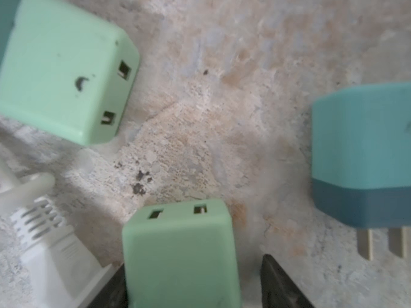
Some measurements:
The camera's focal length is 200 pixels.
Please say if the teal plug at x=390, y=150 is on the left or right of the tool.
Going by the photo, right.
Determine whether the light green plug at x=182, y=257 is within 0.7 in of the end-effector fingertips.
No
